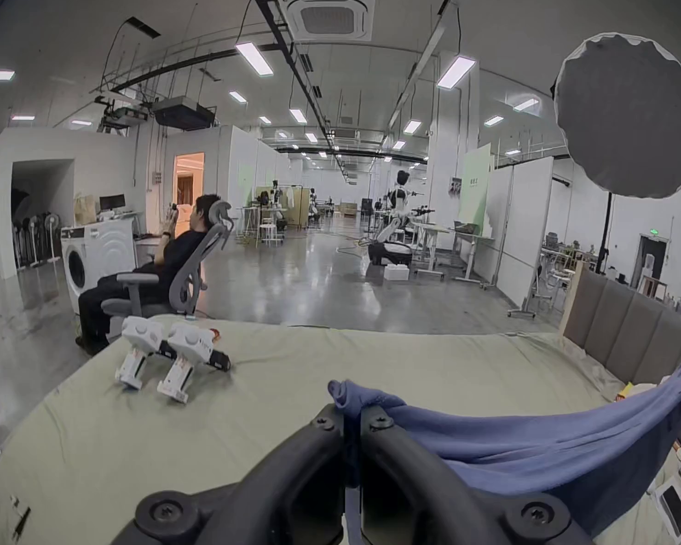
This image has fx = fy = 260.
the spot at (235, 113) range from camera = 20.3 ft.
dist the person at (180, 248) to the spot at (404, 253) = 10.5 ft.
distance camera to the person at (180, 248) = 4.2 ft.
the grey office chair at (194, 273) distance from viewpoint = 4.7 ft.
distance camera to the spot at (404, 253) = 12.7 ft.
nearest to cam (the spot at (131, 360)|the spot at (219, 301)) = The spot at (131, 360).
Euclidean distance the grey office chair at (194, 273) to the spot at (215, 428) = 3.8 ft.
